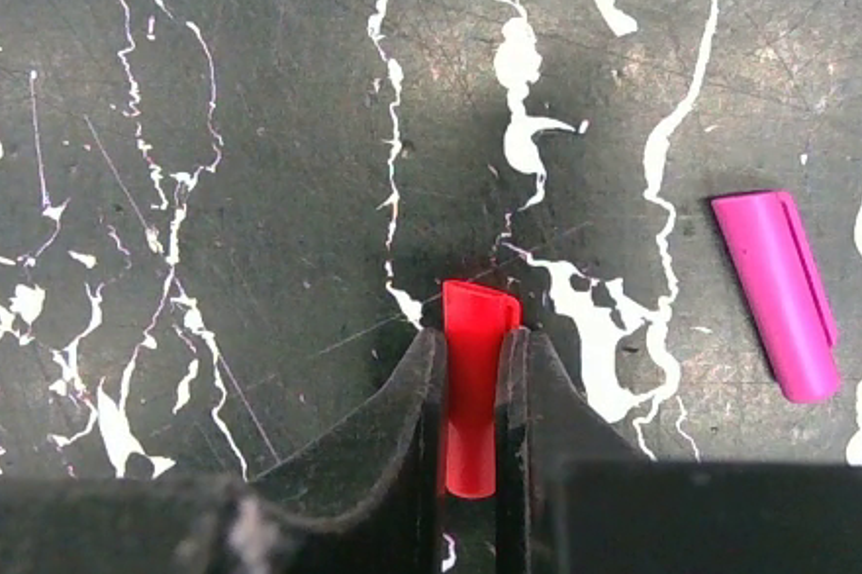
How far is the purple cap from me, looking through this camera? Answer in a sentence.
I'd estimate 13.7 cm.

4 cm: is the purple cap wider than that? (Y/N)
N

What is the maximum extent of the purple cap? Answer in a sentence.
It's about 4.1 cm long.

